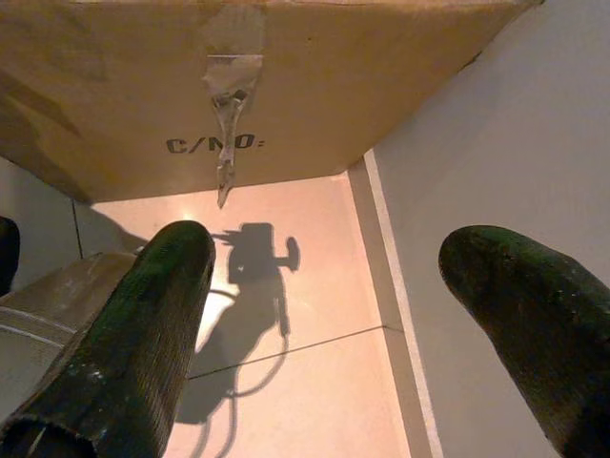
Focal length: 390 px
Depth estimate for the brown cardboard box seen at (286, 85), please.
365 mm

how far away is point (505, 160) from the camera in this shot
394 mm

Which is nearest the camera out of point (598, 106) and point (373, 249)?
point (598, 106)

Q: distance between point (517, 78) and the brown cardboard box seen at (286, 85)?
221 mm

